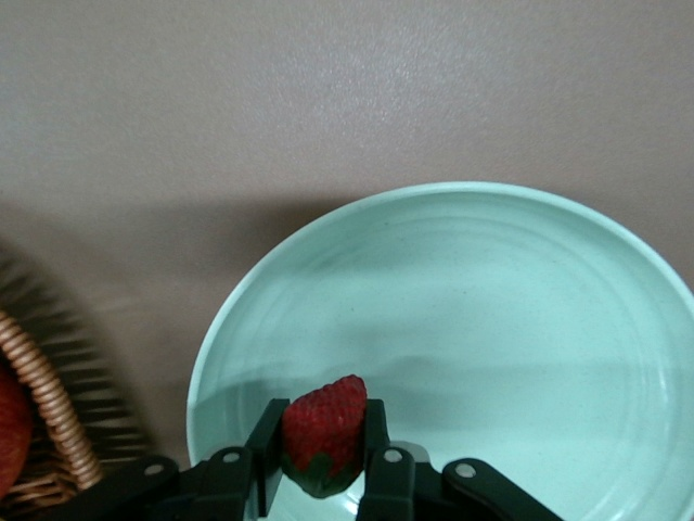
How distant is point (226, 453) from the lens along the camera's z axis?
119mm

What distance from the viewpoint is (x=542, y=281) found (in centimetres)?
16.0

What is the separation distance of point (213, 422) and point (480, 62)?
16.5 centimetres

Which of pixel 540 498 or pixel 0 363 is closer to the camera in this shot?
pixel 0 363

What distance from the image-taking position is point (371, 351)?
0.557 ft

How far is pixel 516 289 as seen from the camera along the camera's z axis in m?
0.162

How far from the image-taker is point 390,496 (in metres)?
0.093

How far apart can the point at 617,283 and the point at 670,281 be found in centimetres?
1.6

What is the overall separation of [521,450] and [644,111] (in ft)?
0.466

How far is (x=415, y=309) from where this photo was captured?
0.543 ft

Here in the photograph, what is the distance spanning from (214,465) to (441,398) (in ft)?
0.318

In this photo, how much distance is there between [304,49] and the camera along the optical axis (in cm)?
14.8

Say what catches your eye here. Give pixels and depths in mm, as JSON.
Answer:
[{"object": "plate", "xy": [521, 327], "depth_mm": 166}]

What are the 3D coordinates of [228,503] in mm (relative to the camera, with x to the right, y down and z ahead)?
(-26, 51, 90)

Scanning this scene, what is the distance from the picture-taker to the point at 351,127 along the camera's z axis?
0.505 ft

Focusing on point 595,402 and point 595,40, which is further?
point 595,402

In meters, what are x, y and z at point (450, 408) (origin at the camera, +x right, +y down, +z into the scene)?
(0.042, 0.060, 0.176)

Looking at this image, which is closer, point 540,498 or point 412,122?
point 412,122
